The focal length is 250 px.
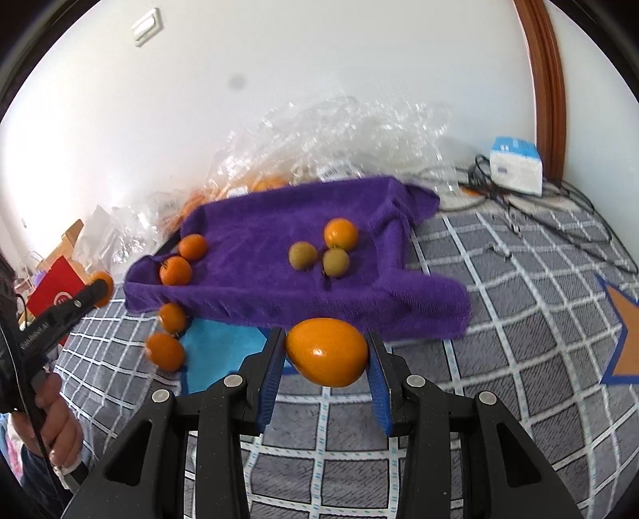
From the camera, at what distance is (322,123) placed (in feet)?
1.222

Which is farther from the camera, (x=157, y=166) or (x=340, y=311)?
(x=157, y=166)

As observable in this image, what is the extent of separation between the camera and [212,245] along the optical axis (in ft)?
1.073

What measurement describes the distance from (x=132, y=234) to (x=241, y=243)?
0.914 ft

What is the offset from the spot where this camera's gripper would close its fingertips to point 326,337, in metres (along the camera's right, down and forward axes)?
(0.000, -0.009, -0.029)

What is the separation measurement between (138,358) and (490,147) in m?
0.662

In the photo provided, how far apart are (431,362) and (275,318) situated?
0.393ft

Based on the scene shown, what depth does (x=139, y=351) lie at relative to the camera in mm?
209

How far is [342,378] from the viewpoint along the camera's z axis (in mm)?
96

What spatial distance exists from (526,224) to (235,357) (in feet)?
1.105

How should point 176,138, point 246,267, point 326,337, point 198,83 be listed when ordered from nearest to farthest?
point 326,337 < point 246,267 < point 198,83 < point 176,138

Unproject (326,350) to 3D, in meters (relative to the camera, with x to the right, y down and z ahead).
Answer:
(0.001, 0.032, 0.097)

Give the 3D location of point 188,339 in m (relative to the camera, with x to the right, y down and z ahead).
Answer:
(-0.133, 0.066, 0.209)

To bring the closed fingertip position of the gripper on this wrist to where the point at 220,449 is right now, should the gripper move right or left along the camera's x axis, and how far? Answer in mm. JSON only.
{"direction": "left", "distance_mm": 27}

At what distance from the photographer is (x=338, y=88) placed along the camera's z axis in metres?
0.354

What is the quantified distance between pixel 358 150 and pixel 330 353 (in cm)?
34.2

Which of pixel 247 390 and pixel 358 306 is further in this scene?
pixel 358 306

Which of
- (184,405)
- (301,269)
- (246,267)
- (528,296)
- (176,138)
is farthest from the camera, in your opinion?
(176,138)

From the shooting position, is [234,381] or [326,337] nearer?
[234,381]

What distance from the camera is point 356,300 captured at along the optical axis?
0.513ft

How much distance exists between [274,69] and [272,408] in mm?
505

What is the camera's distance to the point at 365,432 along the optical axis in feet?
0.397

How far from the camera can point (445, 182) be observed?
0.312 m

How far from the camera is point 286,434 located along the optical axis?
0.129 m

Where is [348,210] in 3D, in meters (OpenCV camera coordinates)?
(0.030, -0.077, 0.305)

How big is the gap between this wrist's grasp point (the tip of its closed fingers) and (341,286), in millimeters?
85

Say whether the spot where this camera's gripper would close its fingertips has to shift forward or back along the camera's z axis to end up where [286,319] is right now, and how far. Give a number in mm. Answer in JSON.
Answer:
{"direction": "forward", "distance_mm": 55}
